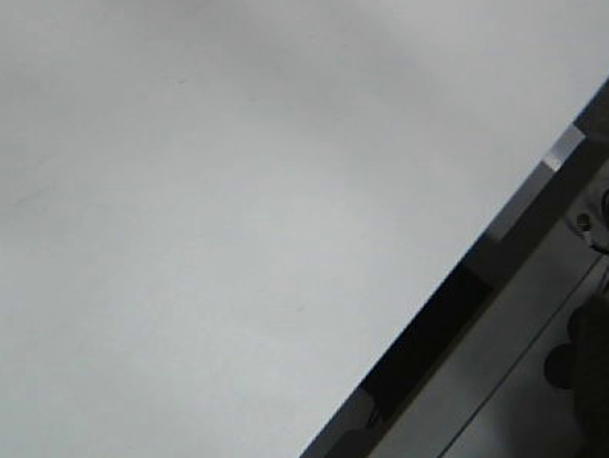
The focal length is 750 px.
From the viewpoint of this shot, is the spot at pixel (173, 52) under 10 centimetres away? No.
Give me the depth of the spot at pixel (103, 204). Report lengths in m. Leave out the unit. 0.266
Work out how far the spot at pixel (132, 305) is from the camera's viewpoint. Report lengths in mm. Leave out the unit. 278
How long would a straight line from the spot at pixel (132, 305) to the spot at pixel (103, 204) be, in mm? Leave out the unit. 39
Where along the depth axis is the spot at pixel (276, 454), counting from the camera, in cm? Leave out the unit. 30.8
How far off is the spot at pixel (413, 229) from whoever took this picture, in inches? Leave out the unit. 11.9
